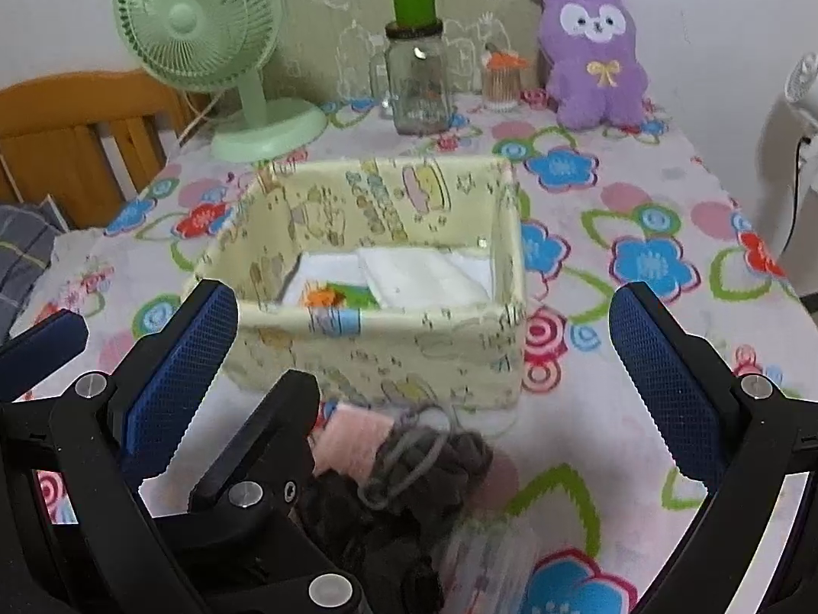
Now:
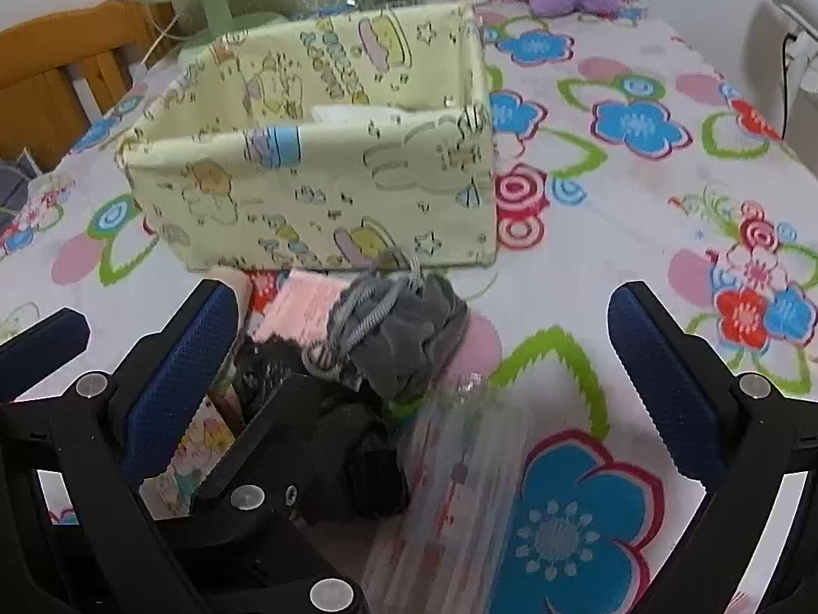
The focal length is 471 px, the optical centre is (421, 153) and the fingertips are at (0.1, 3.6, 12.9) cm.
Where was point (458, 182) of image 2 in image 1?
[493, 356]
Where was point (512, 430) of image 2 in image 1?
[523, 548]
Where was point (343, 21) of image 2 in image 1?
[388, 165]
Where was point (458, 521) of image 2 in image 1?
out of view
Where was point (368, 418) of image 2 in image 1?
[418, 552]
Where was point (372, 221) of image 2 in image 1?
[416, 377]
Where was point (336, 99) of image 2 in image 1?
[377, 235]
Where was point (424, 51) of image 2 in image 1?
[462, 199]
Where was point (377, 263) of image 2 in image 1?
[417, 405]
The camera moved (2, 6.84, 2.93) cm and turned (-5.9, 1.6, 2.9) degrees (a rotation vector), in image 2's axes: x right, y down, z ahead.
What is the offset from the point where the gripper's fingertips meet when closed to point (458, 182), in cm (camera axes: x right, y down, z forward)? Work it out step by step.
Same point in image 1: (493, 356)
Lens distortion: too large to triangulate
Estimated depth ≈ 21.2 cm
Right of the camera = (x - centre x) * depth / focal length = (458 - 421) * 21.2 / 471 = 1.7 cm
Down from the camera = (y - centre y) * depth / focal length = (182 - 153) * 21.2 / 471 = 1.3 cm
Offset = (right, down, depth) - fingertips = (1.7, 1.3, 21.2) - (0.1, 3.6, 12.9) = (1.6, -2.3, 8.3) cm
Would the fingertips close on that exact spot? no
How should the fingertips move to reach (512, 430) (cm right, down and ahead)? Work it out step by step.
Same point in image 1: (523, 548)
Lens distortion: too large to triangulate
Estimated depth ≈ 16.3 cm
Right of the camera ≈ 3.6 cm
Down from the camera ≈ 11.1 cm
Offset = (right, down, depth) - fingertips = (3.6, 11.1, 16.3) - (0.1, 3.6, 12.9) = (3.5, 7.5, 3.4) cm
Would the fingertips close on that exact spot? no
